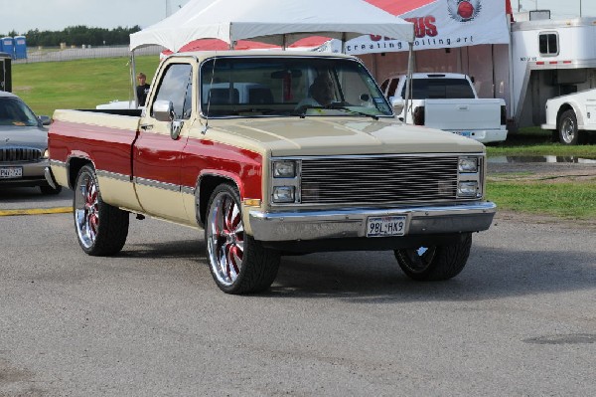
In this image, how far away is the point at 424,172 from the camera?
9.58 m

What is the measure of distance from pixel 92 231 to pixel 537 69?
1959cm

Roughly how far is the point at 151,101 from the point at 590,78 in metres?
20.7

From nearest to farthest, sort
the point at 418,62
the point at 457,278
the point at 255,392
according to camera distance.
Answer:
the point at 255,392 → the point at 457,278 → the point at 418,62

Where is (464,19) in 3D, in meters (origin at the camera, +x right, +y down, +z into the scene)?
(3.76, -4.04, 29.58)

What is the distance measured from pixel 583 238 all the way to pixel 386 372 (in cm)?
642

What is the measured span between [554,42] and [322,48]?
613cm

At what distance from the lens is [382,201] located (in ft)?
30.9

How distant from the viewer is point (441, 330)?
26.8ft

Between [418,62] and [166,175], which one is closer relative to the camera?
[166,175]

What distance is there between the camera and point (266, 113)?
34.9 ft

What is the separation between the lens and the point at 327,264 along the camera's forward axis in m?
11.5

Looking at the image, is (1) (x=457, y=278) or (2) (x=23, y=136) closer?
(1) (x=457, y=278)

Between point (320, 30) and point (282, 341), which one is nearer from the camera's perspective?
point (282, 341)

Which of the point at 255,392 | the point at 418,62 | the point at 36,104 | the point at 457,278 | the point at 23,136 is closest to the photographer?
the point at 255,392

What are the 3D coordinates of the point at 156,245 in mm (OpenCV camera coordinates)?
(-1408, 464, 13031)

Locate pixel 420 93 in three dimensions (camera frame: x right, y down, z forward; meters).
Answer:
(2.56, -2.20, 27.33)

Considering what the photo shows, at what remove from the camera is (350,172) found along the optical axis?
30.6ft

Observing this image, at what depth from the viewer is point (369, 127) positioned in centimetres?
1012

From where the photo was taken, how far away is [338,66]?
36.9 feet

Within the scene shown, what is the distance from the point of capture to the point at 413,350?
7586 millimetres

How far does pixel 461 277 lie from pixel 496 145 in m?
19.3

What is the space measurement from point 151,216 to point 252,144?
2.27 metres
